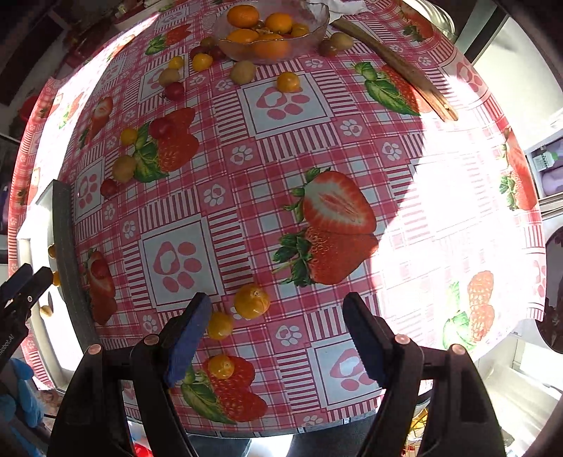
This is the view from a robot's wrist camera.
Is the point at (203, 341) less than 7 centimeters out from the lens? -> No.
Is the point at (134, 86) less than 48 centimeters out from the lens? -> Yes.
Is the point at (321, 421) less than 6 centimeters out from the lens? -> No.
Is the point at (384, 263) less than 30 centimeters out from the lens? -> Yes.
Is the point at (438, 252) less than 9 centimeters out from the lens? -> No.
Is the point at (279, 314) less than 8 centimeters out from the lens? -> No.
